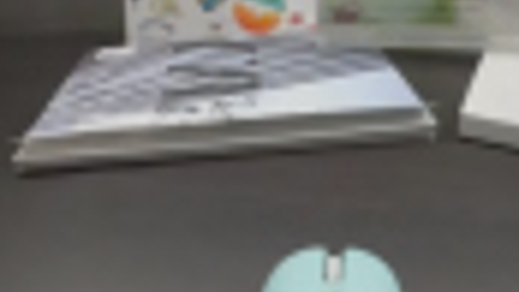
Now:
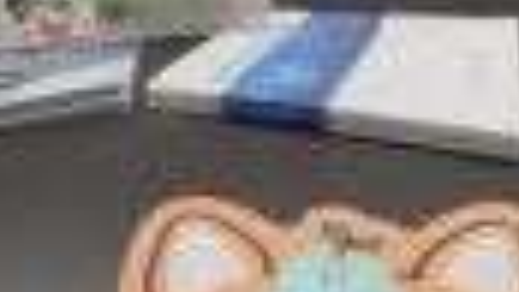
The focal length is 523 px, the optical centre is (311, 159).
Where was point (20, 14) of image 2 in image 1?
[209, 1]
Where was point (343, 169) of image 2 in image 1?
out of view
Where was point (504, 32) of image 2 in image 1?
out of view
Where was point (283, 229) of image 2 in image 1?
out of view
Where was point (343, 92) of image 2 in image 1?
out of view
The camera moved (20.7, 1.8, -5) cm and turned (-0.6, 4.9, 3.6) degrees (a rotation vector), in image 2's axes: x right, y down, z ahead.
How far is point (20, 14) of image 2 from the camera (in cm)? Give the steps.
Same point in image 1: (209, 1)
Lens distortion: too large to triangulate
Estimated depth: about 57.4 cm
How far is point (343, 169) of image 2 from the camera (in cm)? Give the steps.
Same point in image 1: out of view, so can't triangulate
Estimated depth: about 33.6 cm
